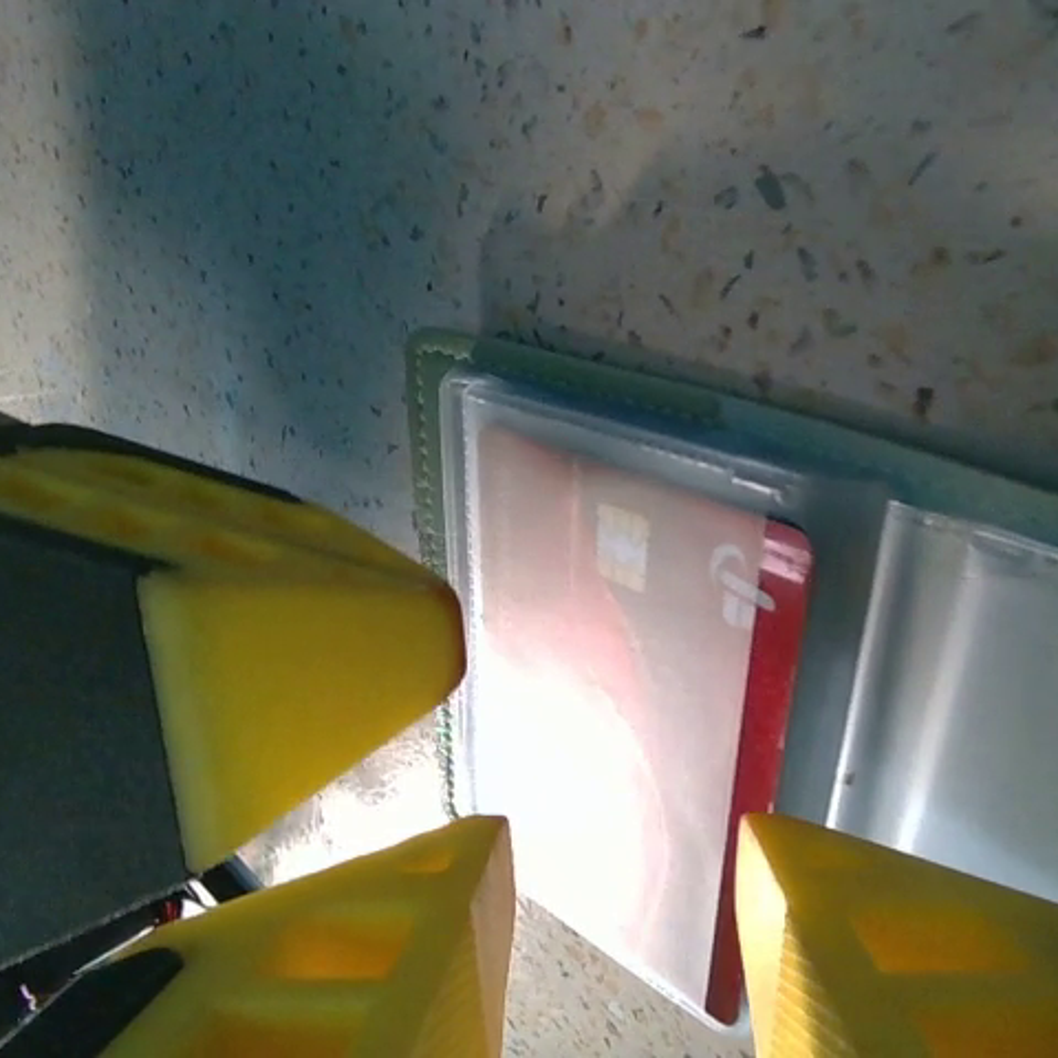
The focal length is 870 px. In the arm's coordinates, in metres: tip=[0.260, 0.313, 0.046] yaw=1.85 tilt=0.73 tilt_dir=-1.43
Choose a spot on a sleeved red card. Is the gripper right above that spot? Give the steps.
Sleeved red card: pixel (635, 600)
Spot straight below the gripper: (753, 755)
Offset right in the image ≈ -0.019 m
Offset up in the image ≈ 0.017 m
Image right, in the arm's axes = (cos(yaw), sin(yaw)) = (cos(1.85), sin(1.85)) = (-0.276, 0.961)
Image up, in the arm's axes = (-sin(yaw), cos(yaw)) = (-0.961, -0.276)
Move = offset right * image right + offset up * image up = -0.019 * (-0.276, 0.961) + 0.017 * (-0.961, -0.276) = (-0.011, -0.023) m
Target = tip + move = (0.260, 0.313) + (-0.011, -0.023) = (0.249, 0.290) m
Distance to move = sqrt((-0.011)^2 + (-0.023)^2) = 0.025 m
Lined up (within 0.02 m)? 0.025 >= 0.02, so no
